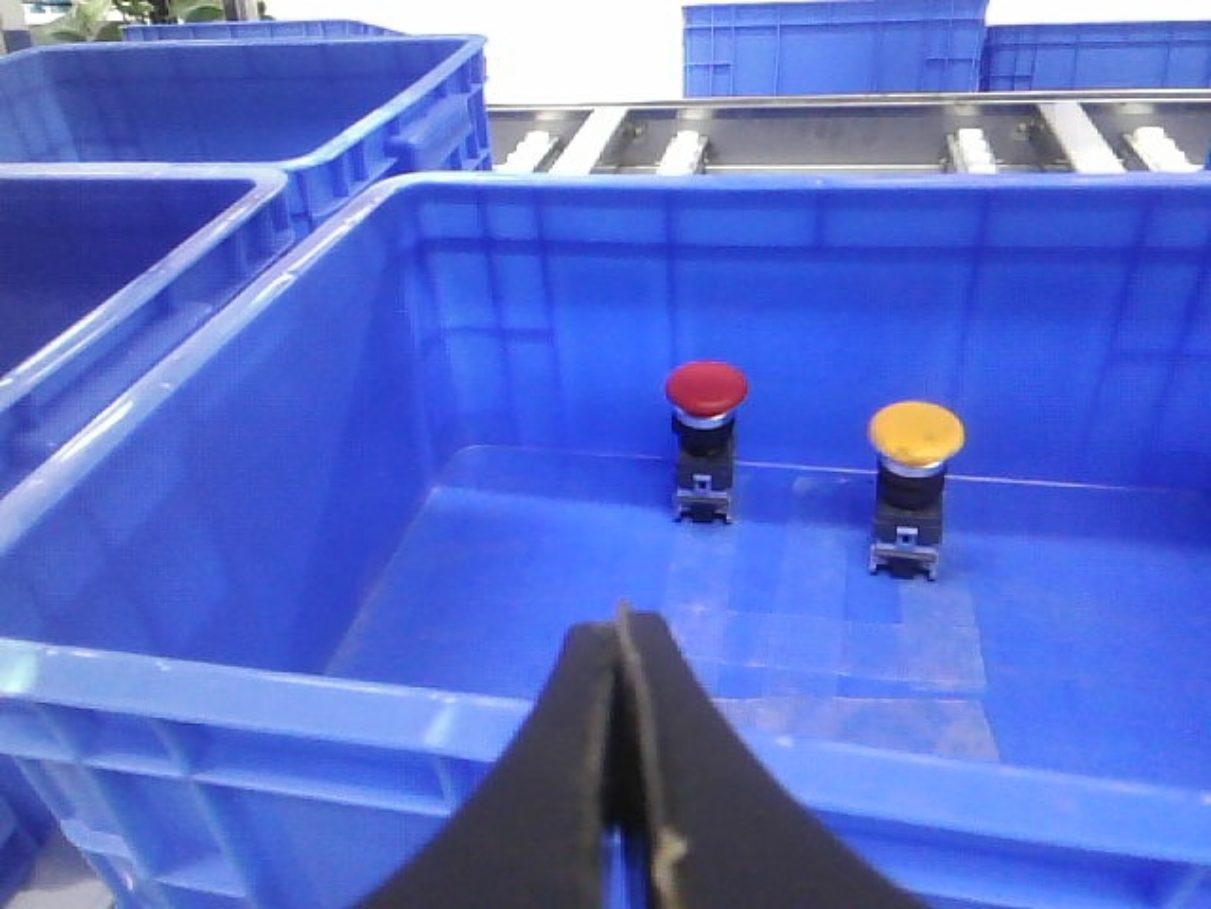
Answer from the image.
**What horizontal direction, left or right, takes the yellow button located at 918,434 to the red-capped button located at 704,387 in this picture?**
left

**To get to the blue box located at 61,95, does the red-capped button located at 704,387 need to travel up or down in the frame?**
up

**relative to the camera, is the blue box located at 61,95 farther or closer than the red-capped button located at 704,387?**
farther

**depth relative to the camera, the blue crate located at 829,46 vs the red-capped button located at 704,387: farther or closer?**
farther

